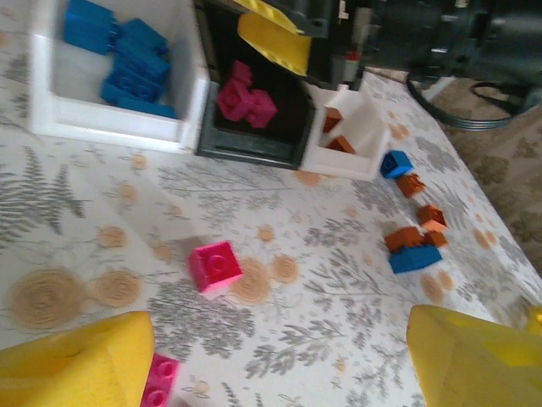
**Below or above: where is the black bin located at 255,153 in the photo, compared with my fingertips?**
Above

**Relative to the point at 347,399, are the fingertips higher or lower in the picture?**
Higher

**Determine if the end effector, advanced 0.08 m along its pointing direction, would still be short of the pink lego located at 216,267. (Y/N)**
Y

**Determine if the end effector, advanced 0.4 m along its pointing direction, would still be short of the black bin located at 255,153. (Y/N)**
N

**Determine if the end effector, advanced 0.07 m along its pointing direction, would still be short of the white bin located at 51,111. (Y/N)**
Y

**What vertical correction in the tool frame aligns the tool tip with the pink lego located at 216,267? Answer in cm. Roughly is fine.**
9 cm down

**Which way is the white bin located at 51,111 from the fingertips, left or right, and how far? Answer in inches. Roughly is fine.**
6 in to the left

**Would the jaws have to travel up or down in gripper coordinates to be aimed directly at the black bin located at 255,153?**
Down

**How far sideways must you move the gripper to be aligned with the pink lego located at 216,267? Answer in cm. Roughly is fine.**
5 cm to the left

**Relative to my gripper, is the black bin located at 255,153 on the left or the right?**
Left

